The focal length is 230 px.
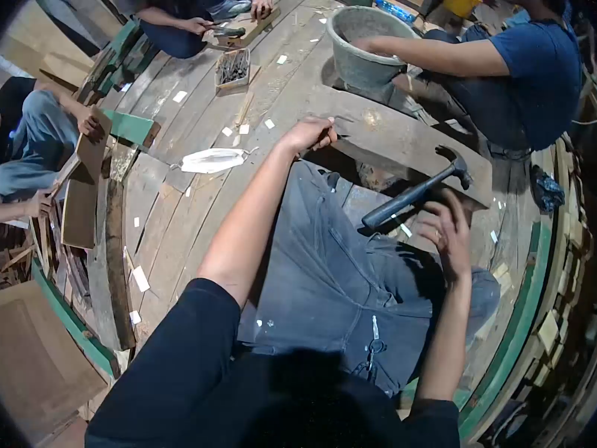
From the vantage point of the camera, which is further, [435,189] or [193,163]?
[193,163]

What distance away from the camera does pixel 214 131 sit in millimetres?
664

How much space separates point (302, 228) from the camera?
381 mm

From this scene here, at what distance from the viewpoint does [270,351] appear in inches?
13.91

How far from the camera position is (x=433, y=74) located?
0.667m

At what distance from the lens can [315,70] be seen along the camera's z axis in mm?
671

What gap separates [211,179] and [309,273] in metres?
0.444

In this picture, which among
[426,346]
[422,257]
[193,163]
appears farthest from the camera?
[193,163]

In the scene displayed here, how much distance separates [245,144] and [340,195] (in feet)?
1.070

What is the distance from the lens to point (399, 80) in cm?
64.7

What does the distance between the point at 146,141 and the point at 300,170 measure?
639 millimetres

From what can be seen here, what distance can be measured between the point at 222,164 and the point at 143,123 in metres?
0.411

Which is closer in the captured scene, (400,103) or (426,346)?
(426,346)

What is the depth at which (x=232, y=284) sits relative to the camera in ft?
0.861

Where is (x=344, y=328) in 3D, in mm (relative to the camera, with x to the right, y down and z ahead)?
(81, 186, 369)

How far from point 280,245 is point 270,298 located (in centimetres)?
9.3

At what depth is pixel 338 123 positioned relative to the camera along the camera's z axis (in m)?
0.495

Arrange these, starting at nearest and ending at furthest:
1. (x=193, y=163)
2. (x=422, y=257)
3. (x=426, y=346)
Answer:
1. (x=426, y=346)
2. (x=422, y=257)
3. (x=193, y=163)

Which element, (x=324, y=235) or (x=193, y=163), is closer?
(x=324, y=235)

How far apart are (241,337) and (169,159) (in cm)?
60.3

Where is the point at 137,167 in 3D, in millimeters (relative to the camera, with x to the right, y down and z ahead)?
(-591, -206, 670)

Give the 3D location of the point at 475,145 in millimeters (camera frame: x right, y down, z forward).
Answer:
(640, -280, 608)

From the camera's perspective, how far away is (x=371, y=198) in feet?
2.080
